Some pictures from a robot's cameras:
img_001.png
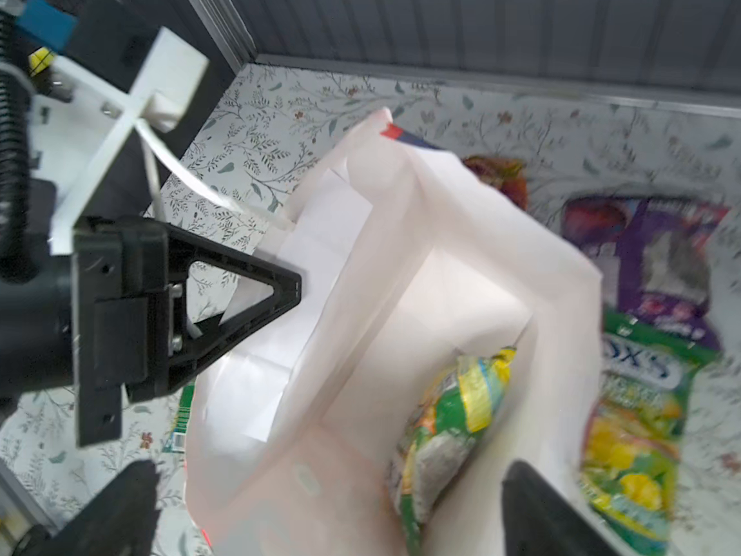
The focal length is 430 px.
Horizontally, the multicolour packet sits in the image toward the right.
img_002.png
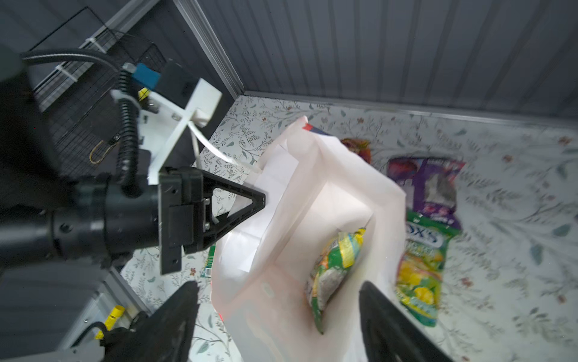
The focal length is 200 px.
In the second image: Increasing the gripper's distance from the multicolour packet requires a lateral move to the left.
